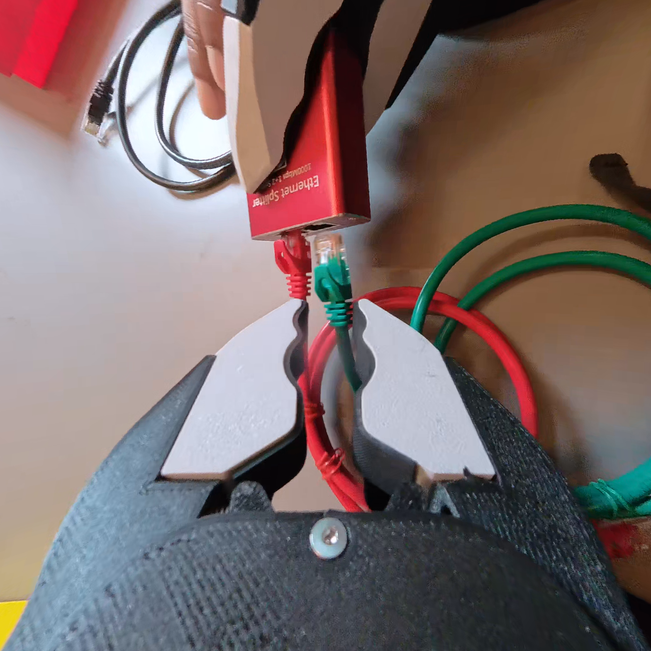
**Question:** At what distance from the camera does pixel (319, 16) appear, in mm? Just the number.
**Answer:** 98

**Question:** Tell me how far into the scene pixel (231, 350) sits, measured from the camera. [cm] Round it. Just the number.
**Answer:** 10

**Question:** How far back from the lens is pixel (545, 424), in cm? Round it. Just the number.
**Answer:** 14

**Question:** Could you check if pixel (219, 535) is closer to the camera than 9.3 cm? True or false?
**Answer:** True

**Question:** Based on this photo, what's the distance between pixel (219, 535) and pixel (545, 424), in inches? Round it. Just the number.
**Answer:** 6

